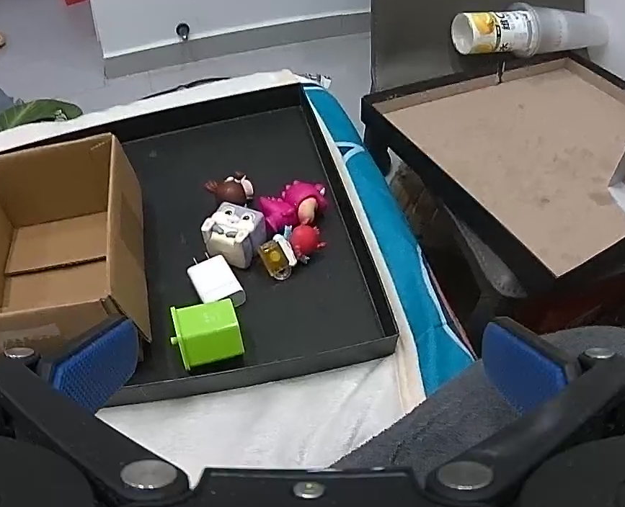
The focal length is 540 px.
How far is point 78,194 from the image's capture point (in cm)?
51.4

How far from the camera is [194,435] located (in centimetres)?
39.6

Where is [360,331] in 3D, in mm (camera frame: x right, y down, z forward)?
(41, 67, 456)

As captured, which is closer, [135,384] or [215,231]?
[135,384]

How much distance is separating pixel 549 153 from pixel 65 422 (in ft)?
2.18

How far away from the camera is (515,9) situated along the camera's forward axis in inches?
28.05

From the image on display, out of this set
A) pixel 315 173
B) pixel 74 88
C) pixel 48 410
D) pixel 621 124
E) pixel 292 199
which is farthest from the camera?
pixel 74 88

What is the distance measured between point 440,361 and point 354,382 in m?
0.07

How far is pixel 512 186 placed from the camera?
1.899 ft

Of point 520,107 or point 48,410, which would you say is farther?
point 520,107

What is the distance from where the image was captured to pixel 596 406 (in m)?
0.07

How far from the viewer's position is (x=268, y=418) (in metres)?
0.41

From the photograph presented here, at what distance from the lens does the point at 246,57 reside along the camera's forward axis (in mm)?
1612

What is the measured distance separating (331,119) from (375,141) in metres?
0.07

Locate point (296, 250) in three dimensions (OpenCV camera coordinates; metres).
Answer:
(-0.014, -0.002, 0.484)

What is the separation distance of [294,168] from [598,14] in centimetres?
62.8

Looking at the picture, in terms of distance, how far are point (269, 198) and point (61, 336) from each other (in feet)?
0.78

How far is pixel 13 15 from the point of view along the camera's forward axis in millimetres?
1911

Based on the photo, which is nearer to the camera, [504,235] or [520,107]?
[504,235]

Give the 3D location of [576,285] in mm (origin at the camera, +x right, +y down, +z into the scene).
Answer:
(242, 34, 452)

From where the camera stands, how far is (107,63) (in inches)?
60.02

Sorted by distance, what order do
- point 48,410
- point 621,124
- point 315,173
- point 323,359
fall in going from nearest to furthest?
1. point 48,410
2. point 323,359
3. point 315,173
4. point 621,124

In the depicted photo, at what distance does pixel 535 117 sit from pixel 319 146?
32.4 centimetres
